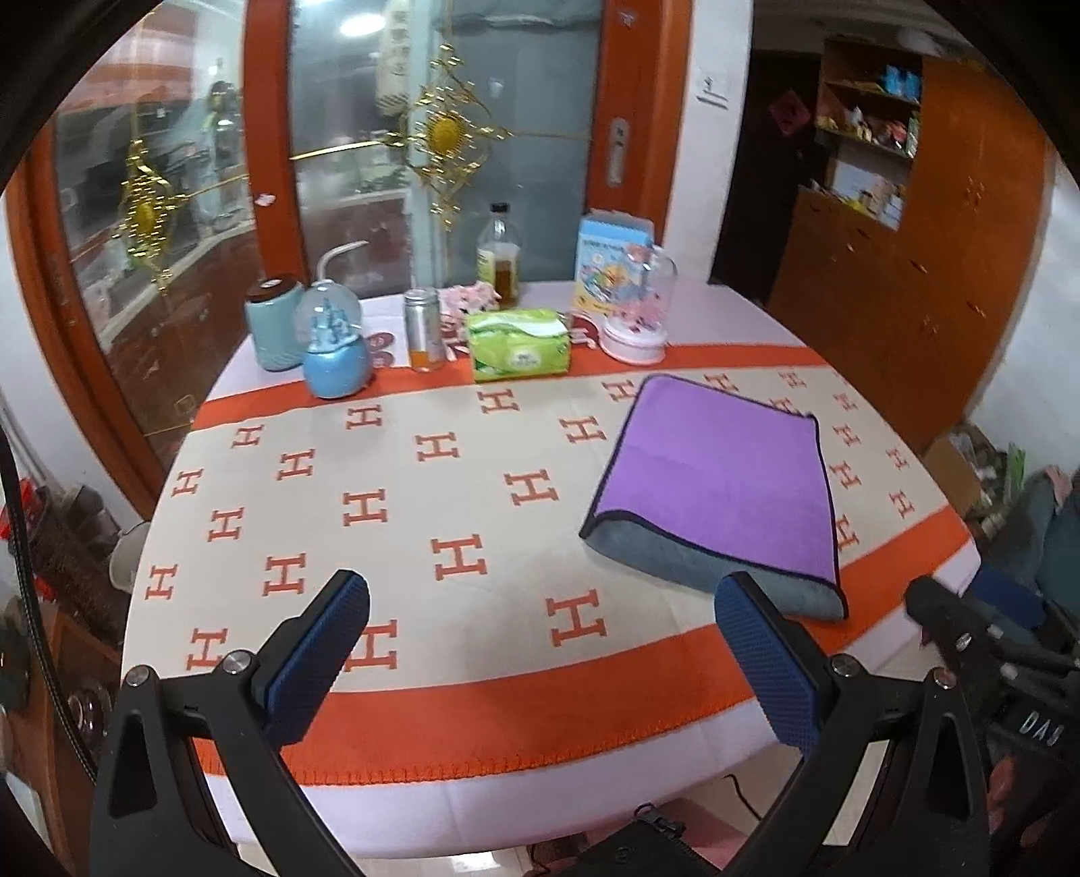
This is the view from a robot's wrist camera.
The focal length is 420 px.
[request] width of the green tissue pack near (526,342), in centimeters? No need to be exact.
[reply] 13 cm
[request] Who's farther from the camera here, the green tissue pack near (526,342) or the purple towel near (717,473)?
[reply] The green tissue pack
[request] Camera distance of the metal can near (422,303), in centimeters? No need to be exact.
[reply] 51 cm
